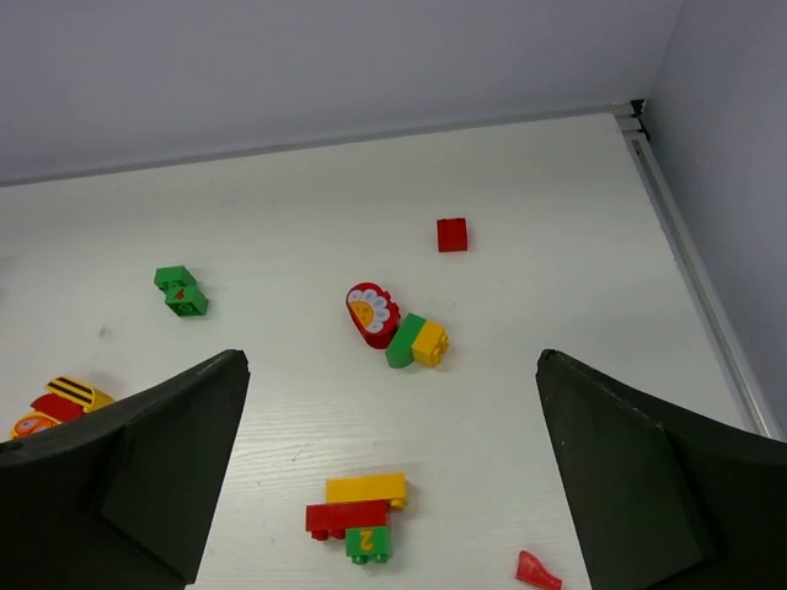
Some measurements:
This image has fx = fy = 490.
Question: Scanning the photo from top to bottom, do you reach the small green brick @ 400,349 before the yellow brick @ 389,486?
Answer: Yes.

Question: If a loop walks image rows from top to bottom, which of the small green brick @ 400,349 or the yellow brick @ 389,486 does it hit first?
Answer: The small green brick.

